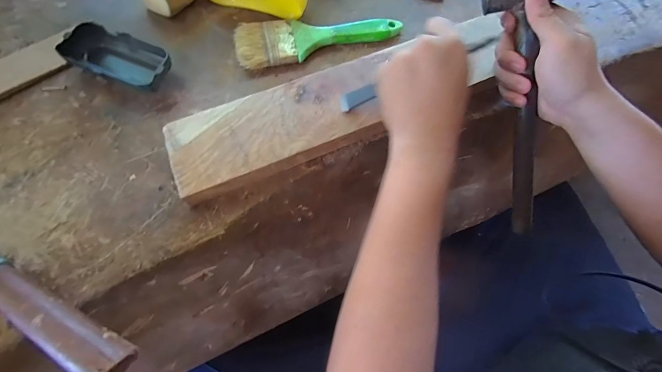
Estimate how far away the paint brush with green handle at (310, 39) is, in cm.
39.4
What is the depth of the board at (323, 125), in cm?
34.7
